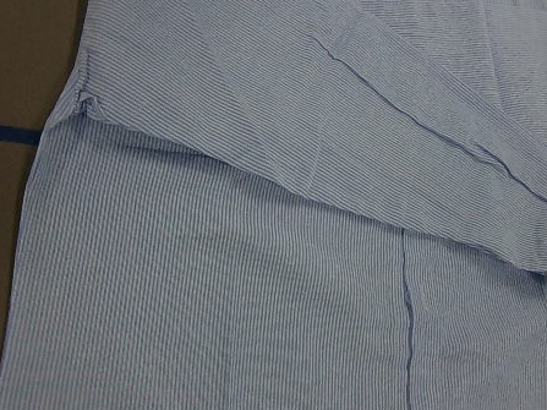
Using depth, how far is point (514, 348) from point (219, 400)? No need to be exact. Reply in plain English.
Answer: A straight line from point (514, 348) to point (219, 400) would be 0.24 m long.
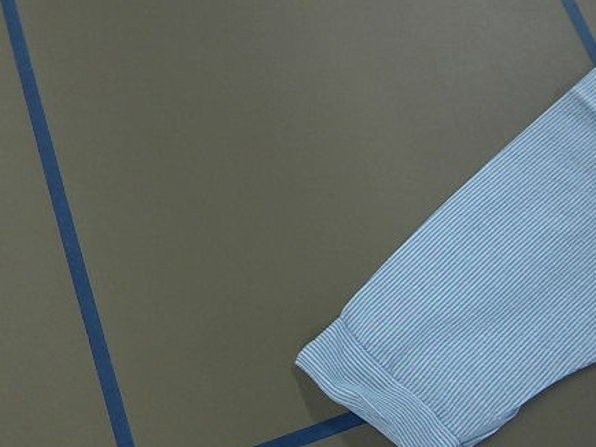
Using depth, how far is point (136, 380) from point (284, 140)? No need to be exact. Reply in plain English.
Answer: A straight line from point (136, 380) to point (284, 140) would be 0.19 m long.
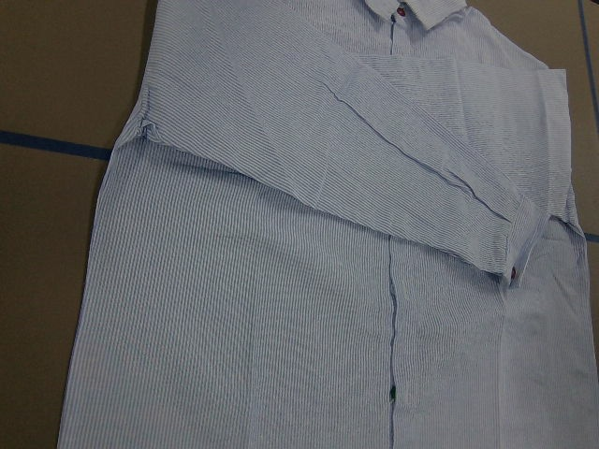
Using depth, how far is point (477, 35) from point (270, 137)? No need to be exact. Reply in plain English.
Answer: A straight line from point (477, 35) to point (270, 137) would be 0.34 m long.
